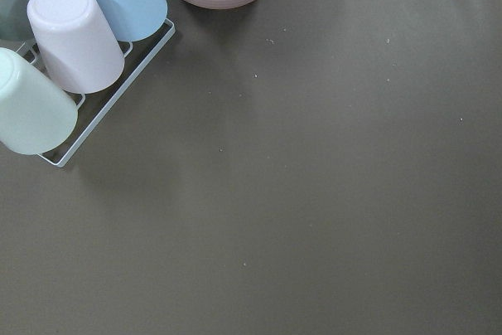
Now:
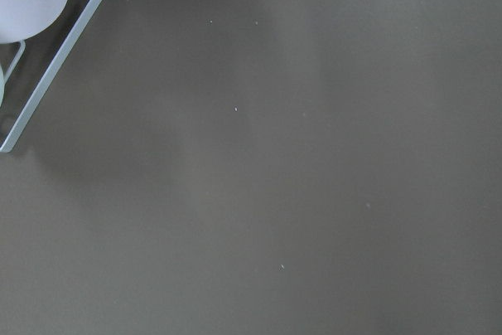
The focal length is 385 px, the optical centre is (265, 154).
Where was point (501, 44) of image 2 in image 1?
[410, 120]
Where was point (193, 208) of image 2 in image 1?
[183, 217]
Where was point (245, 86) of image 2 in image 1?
[229, 136]
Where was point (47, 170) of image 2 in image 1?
[85, 182]
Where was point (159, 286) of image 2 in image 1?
[152, 273]
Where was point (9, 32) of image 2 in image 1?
[87, 86]
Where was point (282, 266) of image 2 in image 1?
[244, 266]
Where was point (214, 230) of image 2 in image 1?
[197, 235]
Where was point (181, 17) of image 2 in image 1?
[190, 88]
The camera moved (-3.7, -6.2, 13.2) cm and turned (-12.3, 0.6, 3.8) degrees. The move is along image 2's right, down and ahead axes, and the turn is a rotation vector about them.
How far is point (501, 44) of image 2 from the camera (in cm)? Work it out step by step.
Match in image 1: (410, 120)
Lens distortion: small
Without the rotation = (410, 120) rotated by (12.3, -0.6, -3.8) degrees = (406, 24)
Disparity in x = 406 - 501 = -95 px
Pixels from centre = 406 - 265 = 141 px
Depth = (focal length × move right - pixels from centre × move ahead) / disparity = (385 × (-3.7) - 141 × 13.2) / (-95) = (-1424.5 - 1861.2) / (-95) = -3285.7 / (-95) = 34.6 cm
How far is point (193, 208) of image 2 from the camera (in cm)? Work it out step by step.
Match in image 1: (183, 217)
Lens distortion: small
Without the rotation = (183, 217) rotated by (12.3, -0.6, -3.8) degrees = (181, 139)
Disparity in y = 139 - 208 = -69 px
Pixels from centre = 139 - 154 = -15 px
Depth = (focal length × move down - pixels from centre × move ahead) / disparity = (385 × (-6.2) - (-15) × 13.2) / (-69) = (-2387 - (-198)) / (-69) = -2189 / (-69) = 31.7 cm
